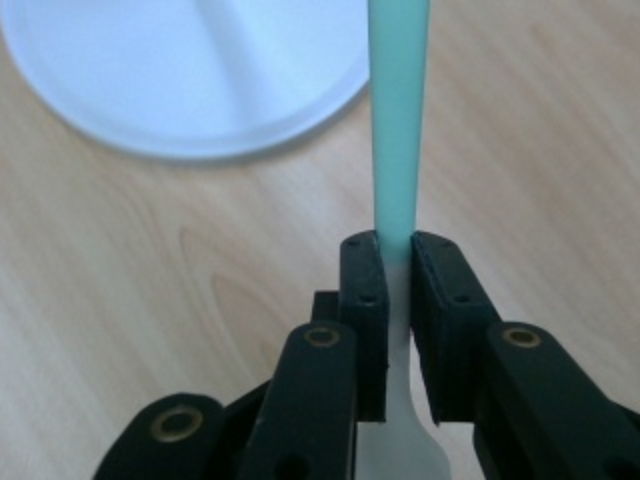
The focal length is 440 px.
Using depth, how far is the point at x=633, y=327 from the spatula seen at x=397, y=121?
A. 11.4 inches B. 5.2 inches C. 7.7 inches D. 3.5 inches
C
Please estimate how far the point at x=137, y=121 lies from the point at x=415, y=265.
A. 7.1 inches B. 3.5 inches
A
Which is more close to camera, the spatula seen at x=397, y=121 or the point at x=273, y=97?
A. the point at x=273, y=97 B. the spatula seen at x=397, y=121
B
Who's farther from the camera here, the point at x=173, y=381 or the point at x=415, y=265?
A. the point at x=173, y=381 B. the point at x=415, y=265
A
Determine whether the point at x=359, y=297 is positioned at a distance of less than 4.3 inches from the camera.
A. No B. Yes
B
Distance of the point at x=633, y=327 from the lens?
A. 4.1 inches B. 2.1 inches C. 7.9 inches
C
